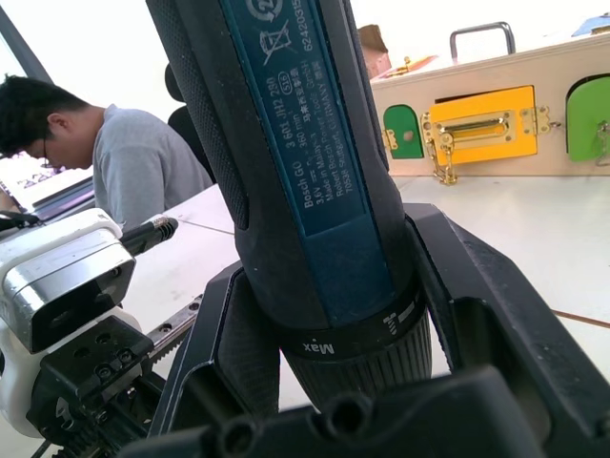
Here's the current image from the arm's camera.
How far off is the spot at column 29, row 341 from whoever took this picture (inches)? 4.9
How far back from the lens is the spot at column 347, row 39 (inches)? 2.4
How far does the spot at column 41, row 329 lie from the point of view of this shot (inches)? 4.9
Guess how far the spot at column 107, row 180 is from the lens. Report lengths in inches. 35.3
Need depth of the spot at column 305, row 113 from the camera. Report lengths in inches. 2.4
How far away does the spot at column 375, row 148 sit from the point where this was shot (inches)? 2.6
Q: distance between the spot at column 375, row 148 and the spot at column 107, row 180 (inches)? 38.0
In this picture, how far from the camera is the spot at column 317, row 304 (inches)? 2.7
